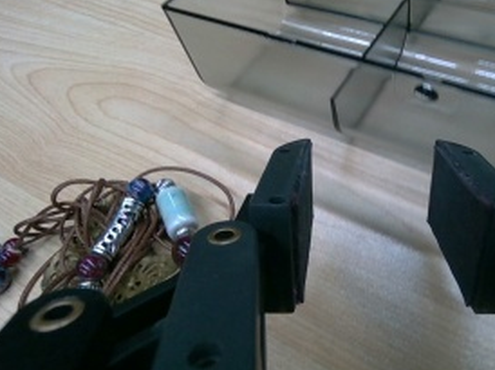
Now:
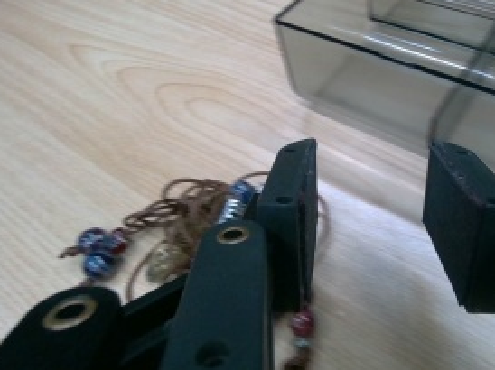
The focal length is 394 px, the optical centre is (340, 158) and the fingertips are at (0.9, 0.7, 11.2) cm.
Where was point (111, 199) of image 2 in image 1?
[11, 209]
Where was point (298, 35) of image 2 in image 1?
[192, 21]
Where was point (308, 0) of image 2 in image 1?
out of view
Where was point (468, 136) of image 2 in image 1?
[384, 115]
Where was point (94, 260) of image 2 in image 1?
out of view
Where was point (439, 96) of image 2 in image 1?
[341, 76]
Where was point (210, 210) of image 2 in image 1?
[108, 211]
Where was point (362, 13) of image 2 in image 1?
out of view
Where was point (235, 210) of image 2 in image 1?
[129, 209]
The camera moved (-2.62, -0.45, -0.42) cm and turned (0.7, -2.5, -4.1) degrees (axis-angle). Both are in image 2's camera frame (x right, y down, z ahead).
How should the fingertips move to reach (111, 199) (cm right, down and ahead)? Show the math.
Match in image 1: (11, 209)
Lens distortion: small
Without the rotation = (11, 209) rotated by (-0.7, 2.5, 4.1) degrees = (36, 190)
Parallax in x = 36 - 111 = -75 px
Pixels from centre = 36 - 340 = -304 px
Depth = (focal length * move right - pixels from centre * move ahead) / parallax = (394 * (-2.62) - (-304) * (-0.42)) / (-75) = (-1032.28 - 127.68) / (-75) = -1159.96 / (-75) = 15.5 cm
Right of the camera = (x - centre x) * depth / focal length = (111 - 340) * 15.5 / 394 = -9.0 cm
Down from the camera = (y - centre y) * depth / focal length = (199 - 158) * 15.5 / 394 = 1.6 cm
Offset = (right, down, depth) - fingertips = (-9.0, 1.6, 15.5) - (0.9, 0.7, 11.2) = (-9.9, 0.9, 4.3) cm
If I closed now, would that point be between the fingertips? no
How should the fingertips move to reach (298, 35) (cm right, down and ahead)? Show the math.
Match in image 1: (192, 21)
Lens distortion: small
Without the rotation = (192, 21) rotated by (-0.7, 2.5, 4.1) degrees = (222, 19)
Parallax in x = 222 - 298 = -76 px
Pixels from centre = 222 - 340 = -118 px
Depth = (focal length * move right - pixels from centre * move ahead) / parallax = (394 * (-2.62) - (-118) * (-0.42)) / (-76) = (-1032.28 - 49.56) / (-76) = -1081.84 / (-76) = 14.2 cm
Right of the camera = (x - centre x) * depth / focal length = (298 - 340) * 14.2 / 394 = -1.5 cm
Down from the camera = (y - centre y) * depth / focal length = (35 - 158) * 14.2 / 394 = -4.4 cm
Offset = (right, down, depth) - fingertips = (-1.5, -4.4, 14.2) - (0.9, 0.7, 11.2) = (-2.4, -5.1, 3.0) cm
If I closed now, would that point be between the fingertips? no
